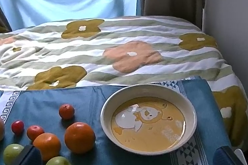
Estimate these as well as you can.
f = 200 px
(1) How far from the camera would you say the bowl at pixel <148, 124> is? (in inches) A rough figure will do. Write numbers in words.
Solution: Seventeen inches
(2) Can you estimate how wide the bowl at pixel <148, 124> actually is? (in inches) A rough figure will do. Write numbers in words.
Solution: Eight inches
